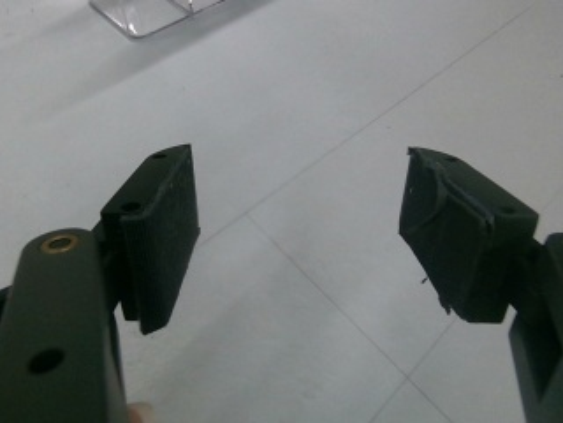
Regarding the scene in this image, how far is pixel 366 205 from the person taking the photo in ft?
0.587

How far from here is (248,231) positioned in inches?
6.57

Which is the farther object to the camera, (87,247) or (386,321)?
(386,321)

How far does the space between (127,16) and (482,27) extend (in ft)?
0.781

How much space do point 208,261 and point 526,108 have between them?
202 mm

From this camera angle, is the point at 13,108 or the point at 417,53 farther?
the point at 417,53

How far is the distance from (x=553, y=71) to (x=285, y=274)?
0.732 feet

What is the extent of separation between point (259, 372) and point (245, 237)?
0.055m

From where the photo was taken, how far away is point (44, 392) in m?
0.048

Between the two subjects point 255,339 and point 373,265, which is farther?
point 373,265

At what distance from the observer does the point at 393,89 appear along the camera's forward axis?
223mm

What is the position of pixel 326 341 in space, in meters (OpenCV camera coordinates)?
(0.017, 0.049, 0.145)

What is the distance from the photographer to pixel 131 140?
7.44 inches

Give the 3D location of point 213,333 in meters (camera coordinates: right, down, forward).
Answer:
(-0.025, 0.046, 0.143)

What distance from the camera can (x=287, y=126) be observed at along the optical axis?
20.1 centimetres

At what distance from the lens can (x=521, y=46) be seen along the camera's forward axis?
10.07 inches

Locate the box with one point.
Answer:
(143, 14)

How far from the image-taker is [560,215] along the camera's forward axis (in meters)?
0.184
